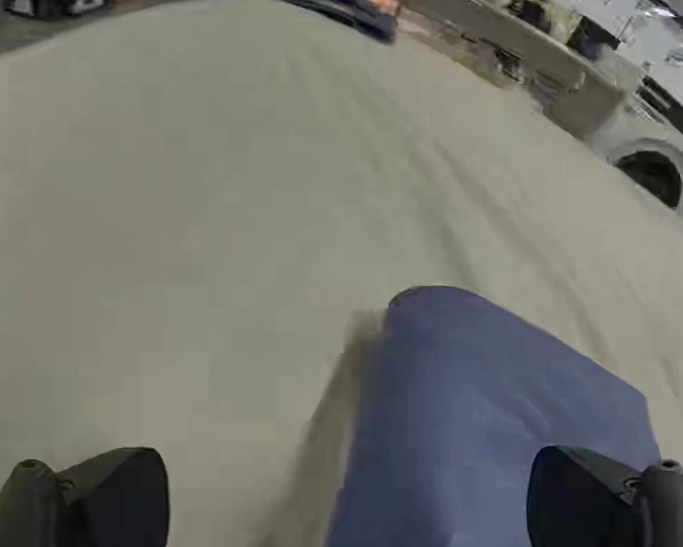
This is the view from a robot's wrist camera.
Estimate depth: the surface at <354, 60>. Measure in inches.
Somewhere near 21.4 in.

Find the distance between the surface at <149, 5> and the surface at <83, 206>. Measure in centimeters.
I get 272.7 cm.

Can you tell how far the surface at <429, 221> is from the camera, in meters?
About 0.323 m from the camera.

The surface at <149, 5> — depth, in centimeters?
It's about 203.2 cm away.

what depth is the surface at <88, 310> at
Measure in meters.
It's roughly 0.175 m from the lens.

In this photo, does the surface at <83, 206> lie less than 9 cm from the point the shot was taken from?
no

